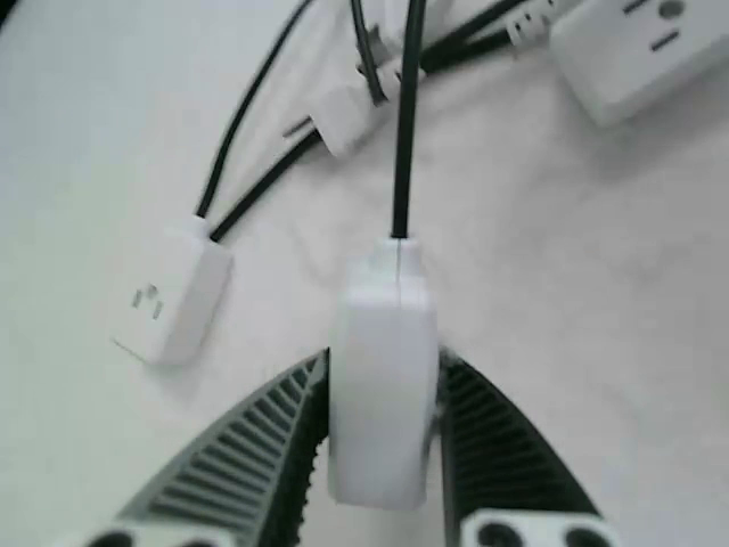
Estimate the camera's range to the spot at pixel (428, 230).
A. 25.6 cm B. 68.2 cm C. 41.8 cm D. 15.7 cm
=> D
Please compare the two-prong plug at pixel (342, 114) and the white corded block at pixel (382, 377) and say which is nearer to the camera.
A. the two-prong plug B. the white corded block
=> B
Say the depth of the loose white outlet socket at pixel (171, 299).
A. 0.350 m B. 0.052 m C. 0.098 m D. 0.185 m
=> D
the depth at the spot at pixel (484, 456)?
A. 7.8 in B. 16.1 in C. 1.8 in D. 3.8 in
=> D
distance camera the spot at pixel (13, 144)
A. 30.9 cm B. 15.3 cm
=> A
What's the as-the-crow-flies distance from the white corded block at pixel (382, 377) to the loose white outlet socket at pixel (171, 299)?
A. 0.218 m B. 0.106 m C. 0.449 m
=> B
